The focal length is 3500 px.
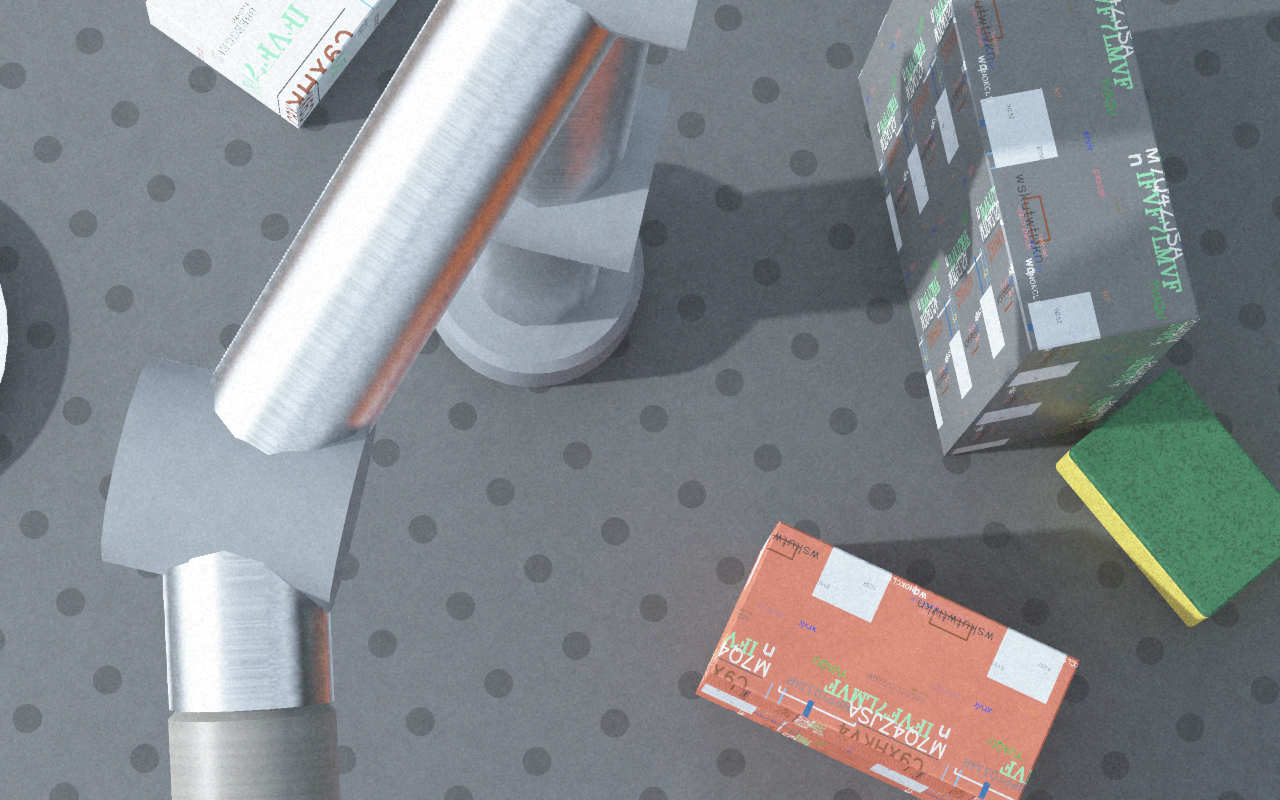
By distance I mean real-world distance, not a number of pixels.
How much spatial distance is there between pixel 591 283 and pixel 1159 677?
284 millimetres

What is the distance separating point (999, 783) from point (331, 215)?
1.357 ft

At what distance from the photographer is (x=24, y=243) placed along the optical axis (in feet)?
4.701

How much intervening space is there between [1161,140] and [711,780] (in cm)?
33.0

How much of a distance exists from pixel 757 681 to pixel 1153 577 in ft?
0.614

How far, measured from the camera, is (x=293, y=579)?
1086 millimetres

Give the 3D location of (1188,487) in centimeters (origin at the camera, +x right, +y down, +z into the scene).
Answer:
(22.0, 3.5, 140.7)

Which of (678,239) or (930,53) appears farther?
(678,239)

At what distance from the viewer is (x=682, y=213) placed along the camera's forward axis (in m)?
1.453

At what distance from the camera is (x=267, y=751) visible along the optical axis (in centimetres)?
108.2

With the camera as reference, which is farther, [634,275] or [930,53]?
[634,275]

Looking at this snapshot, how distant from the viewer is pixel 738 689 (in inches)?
53.21

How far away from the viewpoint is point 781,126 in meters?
1.463

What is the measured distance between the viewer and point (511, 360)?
4.597 feet

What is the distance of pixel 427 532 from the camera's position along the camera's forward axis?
1.420 metres

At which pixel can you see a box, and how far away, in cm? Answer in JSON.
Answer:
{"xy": [885, 674], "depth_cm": 134.6}

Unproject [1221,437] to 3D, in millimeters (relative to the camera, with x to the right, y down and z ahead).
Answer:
(234, 15, 1412)
